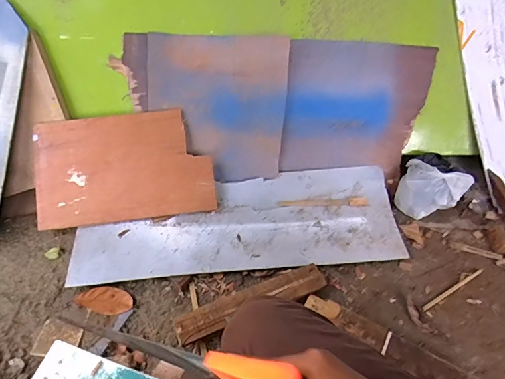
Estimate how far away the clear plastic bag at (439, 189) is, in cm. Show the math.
Edge pixels: (406, 164), (473, 183)
Real size ≈ 19.2 cm
Apparent size = √((473 − 406)² + (183 − 164)²) = 70 px
Focal length ≈ 380 px
Depth = focal length × real size / apparent size = 380 × 19.2 / 70 = 104.2 cm
